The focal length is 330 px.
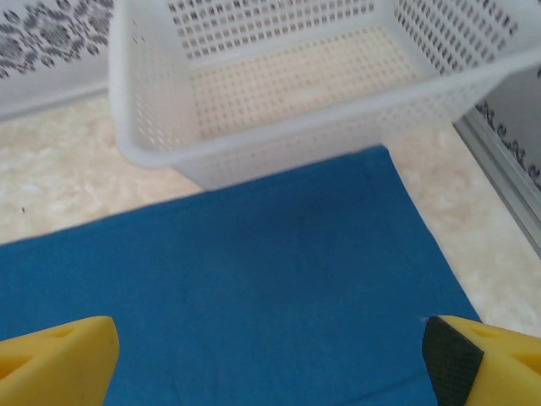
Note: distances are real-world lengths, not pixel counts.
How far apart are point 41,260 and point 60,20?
0.903 ft

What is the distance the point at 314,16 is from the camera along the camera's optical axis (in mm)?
420

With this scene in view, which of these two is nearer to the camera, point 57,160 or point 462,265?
point 462,265

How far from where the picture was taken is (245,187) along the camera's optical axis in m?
0.333

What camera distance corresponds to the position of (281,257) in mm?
295

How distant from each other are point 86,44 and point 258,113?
9.33 inches

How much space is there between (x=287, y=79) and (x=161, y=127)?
17.7 centimetres

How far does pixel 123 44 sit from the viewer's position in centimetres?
30.6

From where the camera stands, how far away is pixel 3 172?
1.280 feet

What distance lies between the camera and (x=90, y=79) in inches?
17.41

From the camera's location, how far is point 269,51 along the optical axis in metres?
0.432

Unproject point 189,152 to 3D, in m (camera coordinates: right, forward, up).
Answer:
(-0.057, 0.234, 0.038)

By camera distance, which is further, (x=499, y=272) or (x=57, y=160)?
(x=57, y=160)

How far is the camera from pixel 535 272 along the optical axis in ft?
0.872

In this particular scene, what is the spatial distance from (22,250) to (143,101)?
19.9cm

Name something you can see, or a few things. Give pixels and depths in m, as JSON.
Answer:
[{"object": "hem", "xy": [408, 200], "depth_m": 0.305}]

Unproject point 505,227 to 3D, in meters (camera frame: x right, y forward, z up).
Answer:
(0.205, 0.287, -0.018)

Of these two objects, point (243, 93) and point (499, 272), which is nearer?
point (499, 272)
